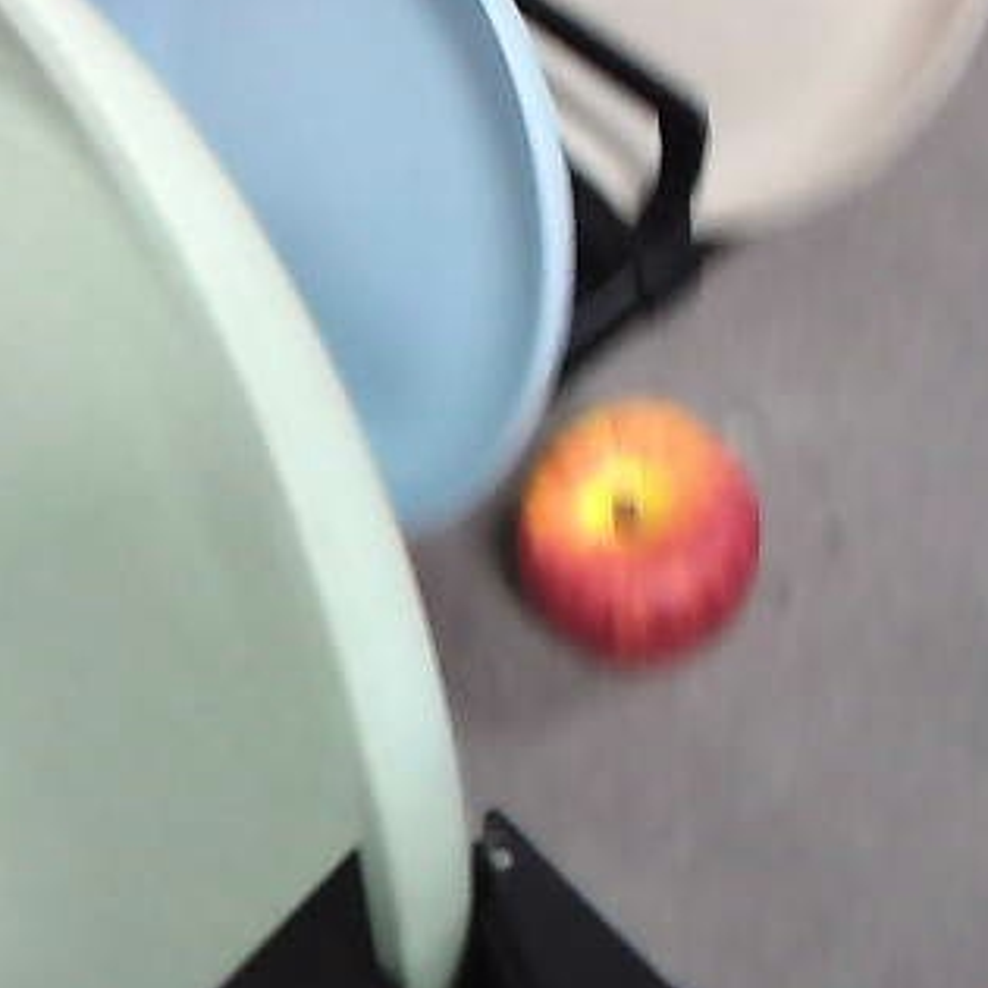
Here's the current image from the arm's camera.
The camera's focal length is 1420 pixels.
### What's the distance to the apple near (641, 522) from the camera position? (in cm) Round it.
Approximately 38 cm.

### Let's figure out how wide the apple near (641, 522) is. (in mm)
Just about 68 mm.

